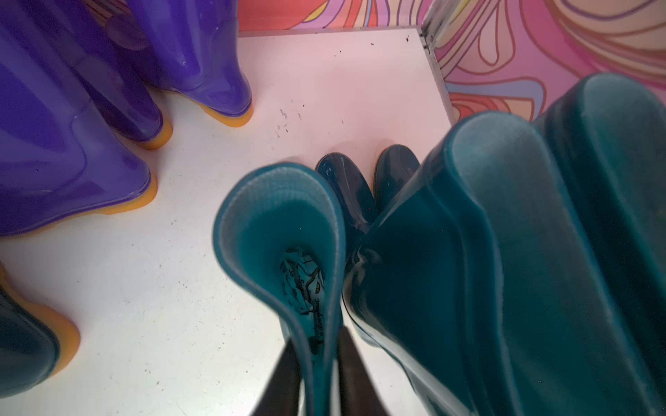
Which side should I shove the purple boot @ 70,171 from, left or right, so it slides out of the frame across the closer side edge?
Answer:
right
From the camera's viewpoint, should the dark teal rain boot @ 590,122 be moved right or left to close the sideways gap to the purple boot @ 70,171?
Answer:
left
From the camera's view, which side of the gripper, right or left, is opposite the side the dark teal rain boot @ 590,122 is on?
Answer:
left
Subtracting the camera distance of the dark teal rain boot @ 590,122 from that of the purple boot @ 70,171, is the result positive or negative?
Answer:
positive
